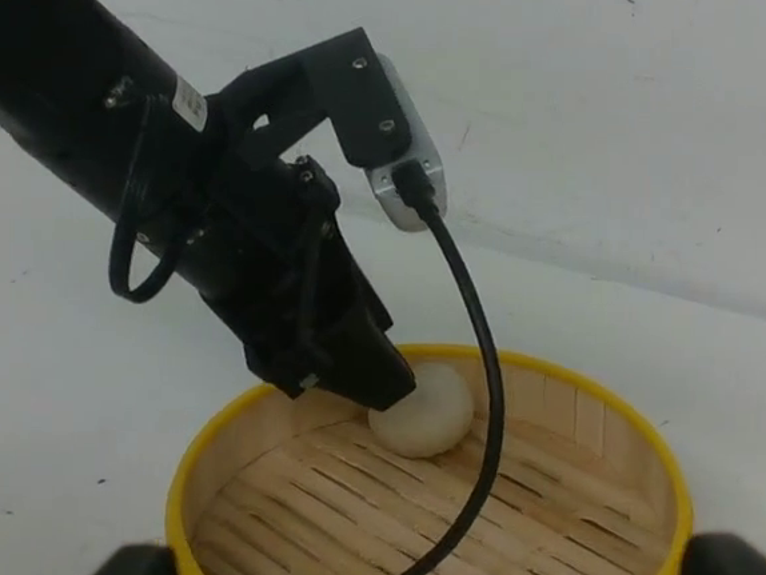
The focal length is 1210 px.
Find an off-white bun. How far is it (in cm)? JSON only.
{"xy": [419, 428], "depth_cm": 59.1}
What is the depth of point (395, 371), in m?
0.534
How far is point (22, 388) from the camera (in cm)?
73.0
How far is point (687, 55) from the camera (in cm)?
73.2
